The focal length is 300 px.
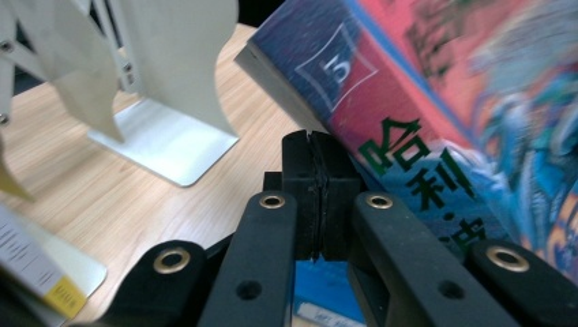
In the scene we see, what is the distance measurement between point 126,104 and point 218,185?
0.17m

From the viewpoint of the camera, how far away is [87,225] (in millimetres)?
233

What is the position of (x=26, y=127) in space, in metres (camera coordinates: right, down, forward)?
(-0.269, -0.037, 0.300)

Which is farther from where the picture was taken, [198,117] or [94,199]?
[198,117]

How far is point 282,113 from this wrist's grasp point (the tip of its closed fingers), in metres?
0.27

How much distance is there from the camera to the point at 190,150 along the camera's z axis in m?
0.30

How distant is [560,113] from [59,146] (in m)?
0.37

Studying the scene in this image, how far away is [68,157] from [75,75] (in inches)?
3.42

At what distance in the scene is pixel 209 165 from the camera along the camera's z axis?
290 mm

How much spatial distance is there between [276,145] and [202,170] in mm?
85

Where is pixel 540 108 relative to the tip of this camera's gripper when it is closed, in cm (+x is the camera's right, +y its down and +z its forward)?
(8.9, -1.6, 0.1)

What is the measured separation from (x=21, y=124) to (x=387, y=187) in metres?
0.37

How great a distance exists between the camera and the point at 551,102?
0.358 feet

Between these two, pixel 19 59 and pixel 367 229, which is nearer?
pixel 367 229

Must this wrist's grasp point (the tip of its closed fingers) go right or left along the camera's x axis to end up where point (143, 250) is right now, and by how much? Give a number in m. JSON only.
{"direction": "left", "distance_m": 0.116}

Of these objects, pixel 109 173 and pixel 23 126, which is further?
pixel 23 126

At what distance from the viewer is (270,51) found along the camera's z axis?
9.3 centimetres

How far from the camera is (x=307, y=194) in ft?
0.28

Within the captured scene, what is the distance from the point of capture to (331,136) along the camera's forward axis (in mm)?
112

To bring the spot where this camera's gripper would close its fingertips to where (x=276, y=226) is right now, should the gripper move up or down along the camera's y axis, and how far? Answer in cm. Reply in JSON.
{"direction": "down", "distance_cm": 1.9}

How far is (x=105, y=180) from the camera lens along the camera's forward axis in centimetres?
26.5

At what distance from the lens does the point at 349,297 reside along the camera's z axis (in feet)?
0.61

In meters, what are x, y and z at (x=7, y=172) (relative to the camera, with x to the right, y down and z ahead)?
(-0.193, 0.006, 0.201)

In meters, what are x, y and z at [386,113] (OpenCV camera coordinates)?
(0.034, -0.018, 0.104)

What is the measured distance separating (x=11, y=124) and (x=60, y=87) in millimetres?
95

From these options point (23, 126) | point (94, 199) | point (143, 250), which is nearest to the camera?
point (143, 250)

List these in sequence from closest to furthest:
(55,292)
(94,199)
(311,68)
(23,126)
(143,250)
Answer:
(311,68)
(55,292)
(143,250)
(94,199)
(23,126)
